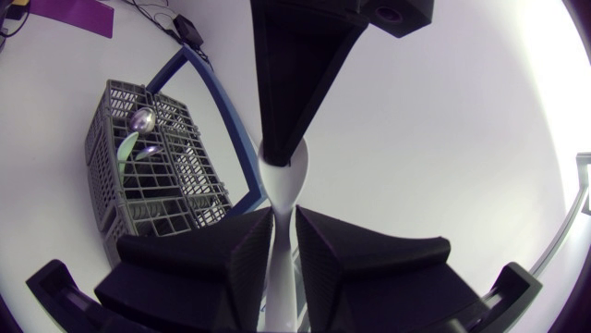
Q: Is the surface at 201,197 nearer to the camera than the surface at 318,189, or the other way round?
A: surface at 201,197
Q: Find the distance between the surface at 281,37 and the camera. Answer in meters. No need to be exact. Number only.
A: 0.08
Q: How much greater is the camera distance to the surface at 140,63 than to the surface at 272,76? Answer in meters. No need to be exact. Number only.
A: 0.35
